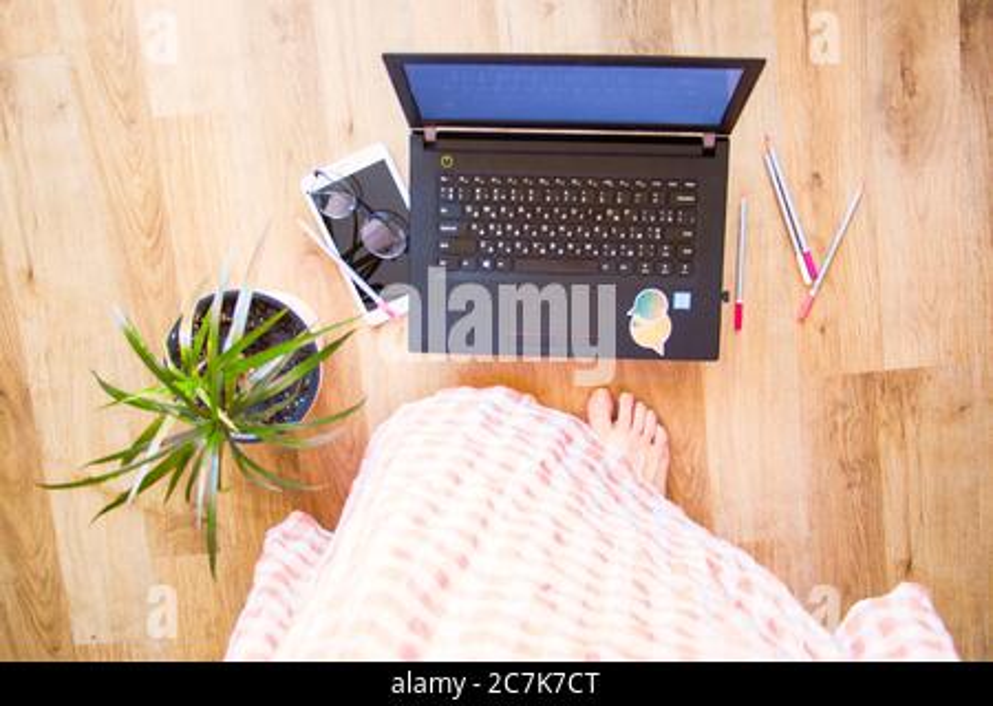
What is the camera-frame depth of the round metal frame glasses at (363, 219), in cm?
106.7
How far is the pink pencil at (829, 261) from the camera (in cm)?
107.3
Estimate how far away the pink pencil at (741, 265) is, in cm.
107.3
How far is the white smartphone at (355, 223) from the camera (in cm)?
107.0
